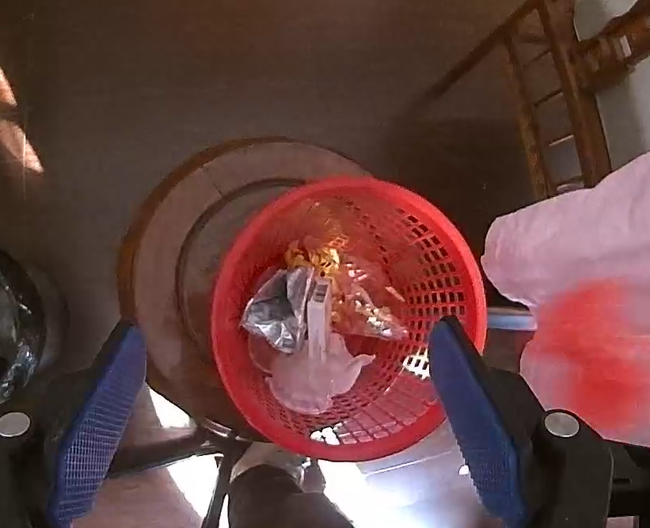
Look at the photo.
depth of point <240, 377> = 340 mm
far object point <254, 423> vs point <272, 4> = point <272, 4>
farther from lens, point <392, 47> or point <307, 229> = point <392, 47>
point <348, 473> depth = 914 mm
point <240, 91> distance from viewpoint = 922 mm
